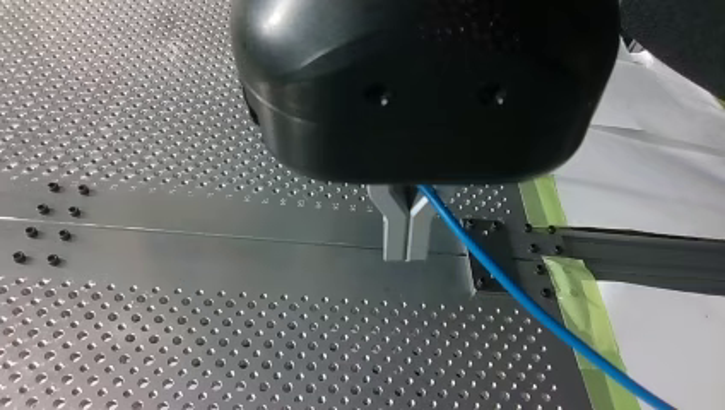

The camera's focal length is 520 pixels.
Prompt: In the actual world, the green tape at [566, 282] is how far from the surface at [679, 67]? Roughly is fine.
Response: 0.59 m

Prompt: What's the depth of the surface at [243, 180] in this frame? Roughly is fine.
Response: 0.60 m

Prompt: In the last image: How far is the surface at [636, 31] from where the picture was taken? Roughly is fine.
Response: 0.98 m

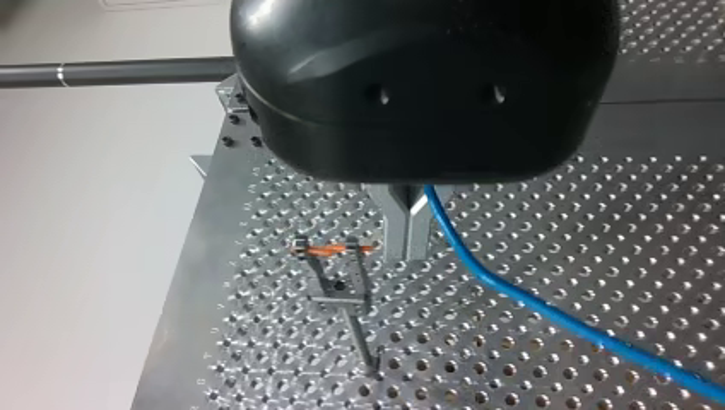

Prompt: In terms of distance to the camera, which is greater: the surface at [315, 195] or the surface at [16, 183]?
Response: The surface at [16, 183]

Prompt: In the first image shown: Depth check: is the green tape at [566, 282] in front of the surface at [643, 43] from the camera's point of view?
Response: Yes

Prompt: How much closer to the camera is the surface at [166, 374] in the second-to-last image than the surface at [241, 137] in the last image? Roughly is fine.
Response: 0.07 m

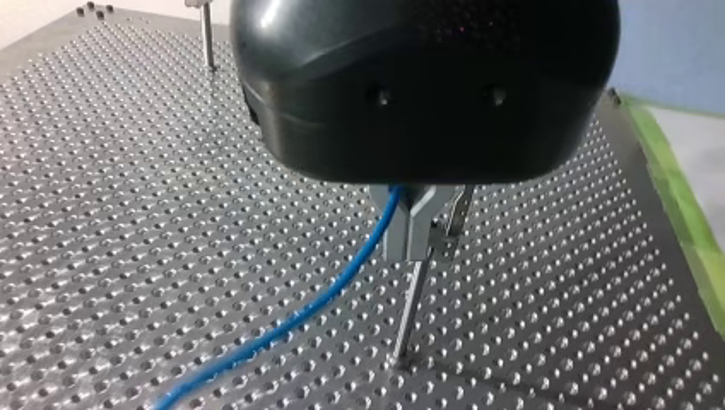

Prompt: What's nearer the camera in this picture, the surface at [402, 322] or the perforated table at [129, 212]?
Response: The surface at [402, 322]

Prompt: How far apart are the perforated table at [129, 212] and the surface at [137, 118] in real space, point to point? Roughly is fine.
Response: 0.16 m

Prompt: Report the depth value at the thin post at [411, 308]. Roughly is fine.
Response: 0.32 m

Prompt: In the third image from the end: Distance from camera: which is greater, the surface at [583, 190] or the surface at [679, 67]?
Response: The surface at [679, 67]

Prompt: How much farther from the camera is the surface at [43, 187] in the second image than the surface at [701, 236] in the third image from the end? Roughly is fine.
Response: 0.84 m

